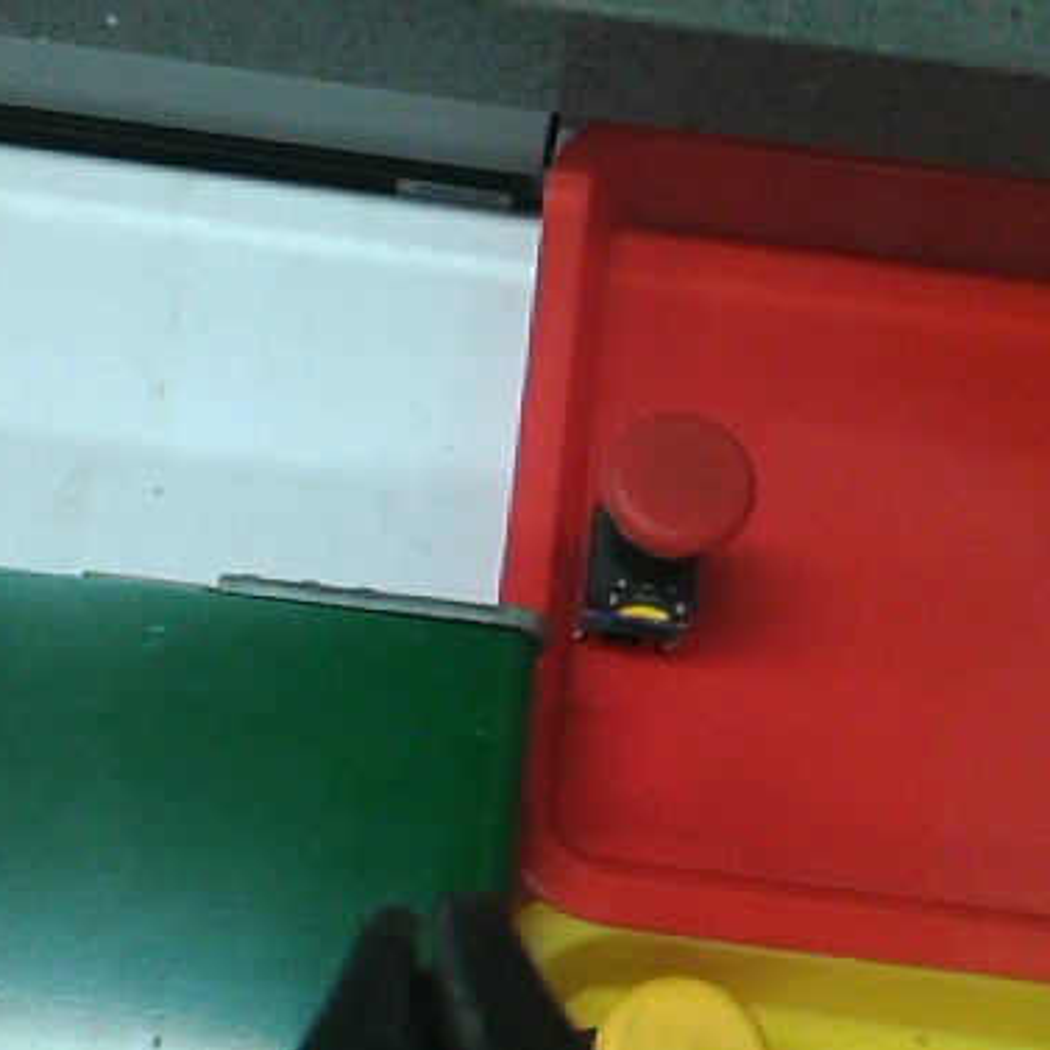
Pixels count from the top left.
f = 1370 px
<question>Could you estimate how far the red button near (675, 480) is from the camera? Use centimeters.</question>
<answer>33.0</answer>
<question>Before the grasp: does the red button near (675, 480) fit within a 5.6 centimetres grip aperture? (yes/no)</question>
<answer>Yes</answer>
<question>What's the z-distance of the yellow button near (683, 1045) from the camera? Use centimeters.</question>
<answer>28.3</answer>
